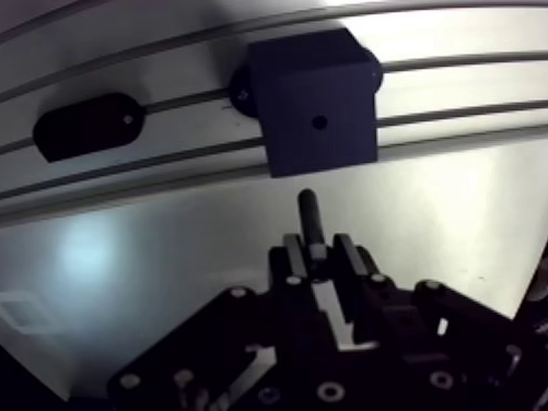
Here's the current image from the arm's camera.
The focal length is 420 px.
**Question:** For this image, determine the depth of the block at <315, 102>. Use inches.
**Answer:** 9.9 inches

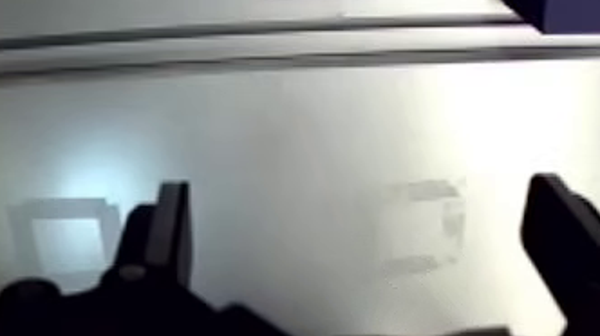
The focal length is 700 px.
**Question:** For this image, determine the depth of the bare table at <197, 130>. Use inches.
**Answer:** 21.1 inches

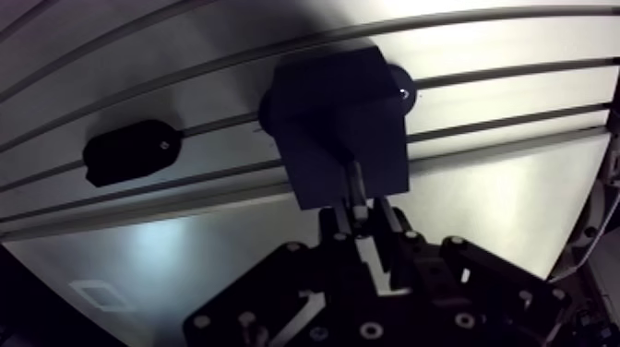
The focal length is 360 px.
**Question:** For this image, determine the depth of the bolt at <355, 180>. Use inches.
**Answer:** 7.4 inches

